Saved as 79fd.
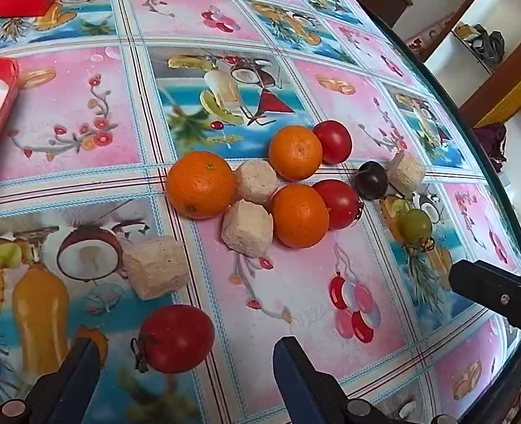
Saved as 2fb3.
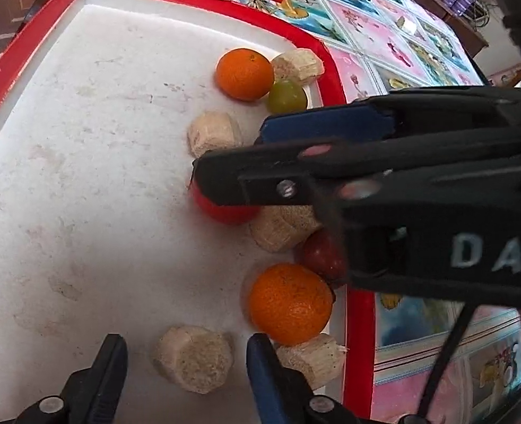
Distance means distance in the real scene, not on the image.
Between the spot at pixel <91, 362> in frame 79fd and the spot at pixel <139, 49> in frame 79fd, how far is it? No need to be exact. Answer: 24 centimeters
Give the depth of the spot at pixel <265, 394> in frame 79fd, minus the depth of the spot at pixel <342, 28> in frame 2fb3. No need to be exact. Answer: -21 centimeters
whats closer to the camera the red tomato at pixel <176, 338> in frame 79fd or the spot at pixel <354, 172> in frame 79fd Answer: the red tomato at pixel <176, 338> in frame 79fd
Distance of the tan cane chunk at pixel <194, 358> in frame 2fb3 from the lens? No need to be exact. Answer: 10 centimeters
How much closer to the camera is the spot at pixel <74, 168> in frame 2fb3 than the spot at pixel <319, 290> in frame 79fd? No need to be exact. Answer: 5 centimeters
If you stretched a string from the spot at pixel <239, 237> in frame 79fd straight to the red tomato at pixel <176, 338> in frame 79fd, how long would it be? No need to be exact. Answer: 6 centimeters
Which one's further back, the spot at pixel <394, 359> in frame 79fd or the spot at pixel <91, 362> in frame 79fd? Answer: the spot at pixel <394, 359> in frame 79fd
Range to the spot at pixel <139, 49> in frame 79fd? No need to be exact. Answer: 24 centimeters
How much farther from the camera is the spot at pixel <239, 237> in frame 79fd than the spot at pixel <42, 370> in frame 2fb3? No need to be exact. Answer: 7 centimeters
